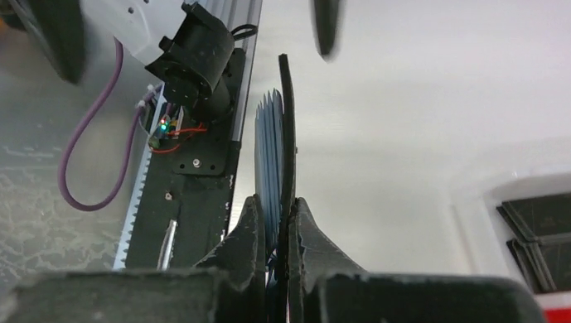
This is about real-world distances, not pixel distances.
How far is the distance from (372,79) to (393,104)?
0.047 m

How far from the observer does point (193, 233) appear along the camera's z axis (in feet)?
1.371

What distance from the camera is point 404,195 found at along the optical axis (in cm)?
40.9

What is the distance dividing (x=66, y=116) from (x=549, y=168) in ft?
2.062

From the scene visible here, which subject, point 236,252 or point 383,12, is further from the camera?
point 383,12

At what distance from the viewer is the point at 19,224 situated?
449 mm

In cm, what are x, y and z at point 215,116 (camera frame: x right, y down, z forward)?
(-8.8, -5.7, 45.1)

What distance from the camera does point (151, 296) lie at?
0.108 feet

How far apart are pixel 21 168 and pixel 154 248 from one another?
0.239 m

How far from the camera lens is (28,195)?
0.466 m

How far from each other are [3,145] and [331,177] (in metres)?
0.466

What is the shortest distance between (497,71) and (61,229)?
588 millimetres

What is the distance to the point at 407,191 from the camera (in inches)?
16.15

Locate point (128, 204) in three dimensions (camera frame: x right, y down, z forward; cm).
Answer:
(-19.6, 5.3, 44.3)

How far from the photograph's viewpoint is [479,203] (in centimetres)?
39.1

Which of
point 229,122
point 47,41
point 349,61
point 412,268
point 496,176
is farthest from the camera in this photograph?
point 349,61

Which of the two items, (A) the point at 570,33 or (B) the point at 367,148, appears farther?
(A) the point at 570,33

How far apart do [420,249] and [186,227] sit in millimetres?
265

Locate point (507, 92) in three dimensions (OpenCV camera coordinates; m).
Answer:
(0.278, -0.087, 0.447)

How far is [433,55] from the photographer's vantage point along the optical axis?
19.04 inches

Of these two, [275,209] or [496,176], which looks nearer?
[275,209]

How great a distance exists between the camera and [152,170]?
456 mm

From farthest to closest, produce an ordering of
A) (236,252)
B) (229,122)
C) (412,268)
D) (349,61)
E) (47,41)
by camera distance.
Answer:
(349,61), (229,122), (412,268), (47,41), (236,252)
